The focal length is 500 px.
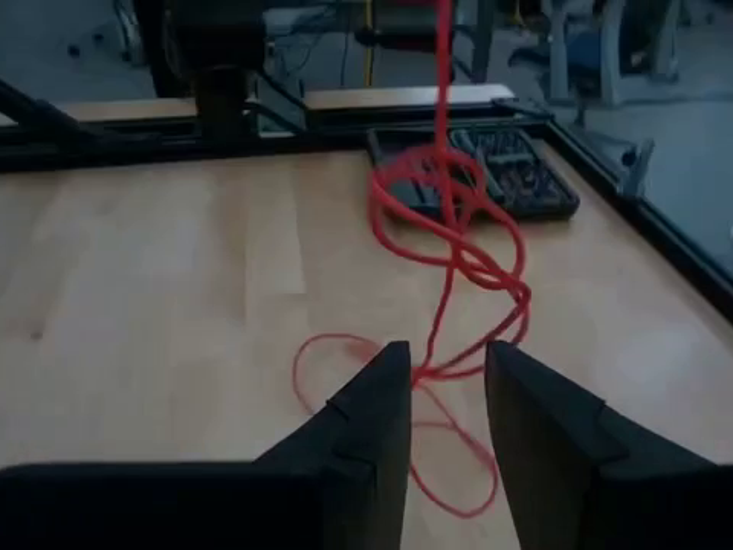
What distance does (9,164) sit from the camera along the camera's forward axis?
503mm

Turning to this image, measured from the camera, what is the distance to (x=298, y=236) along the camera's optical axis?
1.399 feet

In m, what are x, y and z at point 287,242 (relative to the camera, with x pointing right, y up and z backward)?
(-0.064, 0.027, -0.419)

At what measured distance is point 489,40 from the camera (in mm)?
2454

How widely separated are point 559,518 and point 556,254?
37.0cm

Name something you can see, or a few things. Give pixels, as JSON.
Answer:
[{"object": "cord", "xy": [454, 260]}]

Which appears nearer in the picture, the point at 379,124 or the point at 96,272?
the point at 96,272

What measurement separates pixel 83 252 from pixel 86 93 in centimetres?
272.6

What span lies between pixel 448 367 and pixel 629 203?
0.855 feet

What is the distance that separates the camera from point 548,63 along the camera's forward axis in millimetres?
1767

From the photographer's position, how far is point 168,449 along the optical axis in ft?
0.898

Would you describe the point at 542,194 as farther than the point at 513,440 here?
Yes

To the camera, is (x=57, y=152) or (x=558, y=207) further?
(x=57, y=152)

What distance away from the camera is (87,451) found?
0.273m

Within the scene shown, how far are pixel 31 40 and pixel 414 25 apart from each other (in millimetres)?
2500

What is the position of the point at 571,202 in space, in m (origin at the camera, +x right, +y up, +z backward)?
(0.186, 0.066, -0.436)

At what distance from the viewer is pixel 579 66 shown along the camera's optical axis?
170.3cm

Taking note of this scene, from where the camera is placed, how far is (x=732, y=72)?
3.142 m
